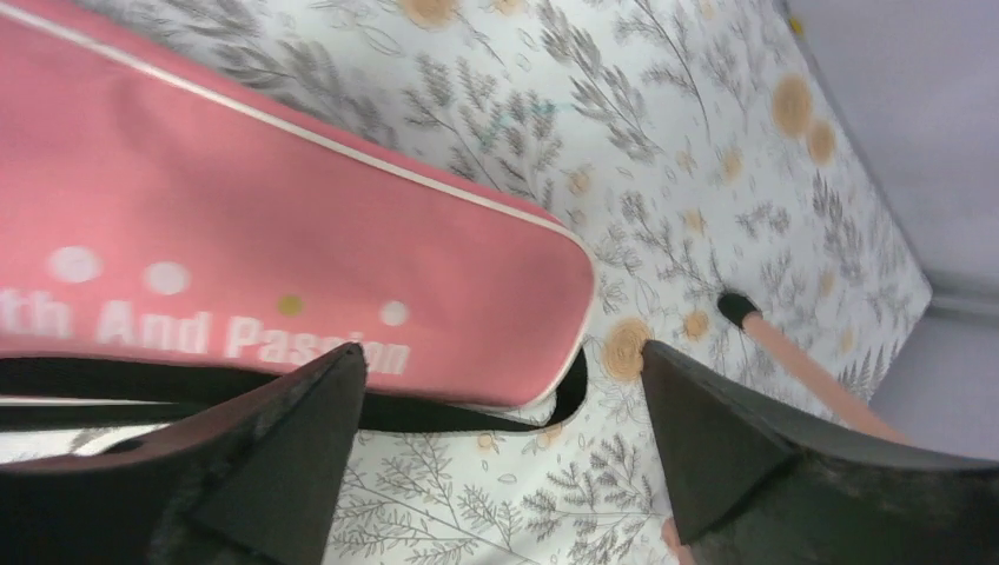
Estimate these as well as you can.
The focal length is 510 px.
* **the floral cloth at (x=633, y=111) left-right relation to gripper:** right
* **forward TCP travel left to the pink racket bag at (x=226, y=238):** 4.3 centimetres
* **required lateral move for the black strap at (x=185, y=389):** left
